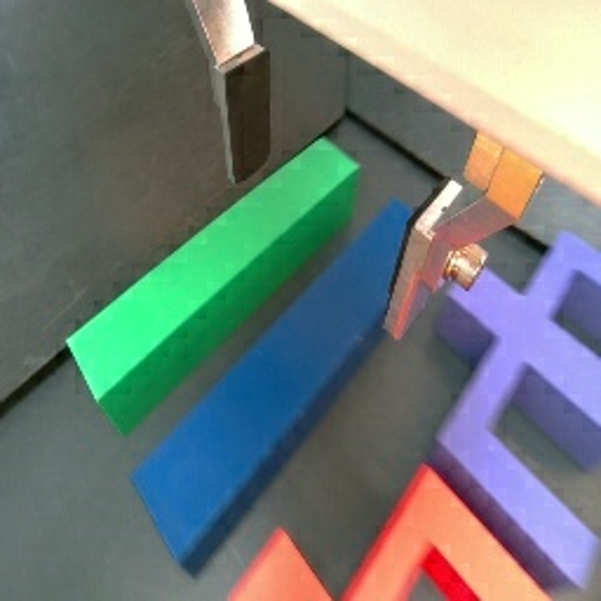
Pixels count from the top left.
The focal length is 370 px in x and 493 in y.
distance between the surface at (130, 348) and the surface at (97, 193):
0.09 m.
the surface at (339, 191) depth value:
0.26 m.
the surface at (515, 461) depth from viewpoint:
0.17 m.
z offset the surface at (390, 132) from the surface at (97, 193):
0.10 m.
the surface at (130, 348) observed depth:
0.19 m.
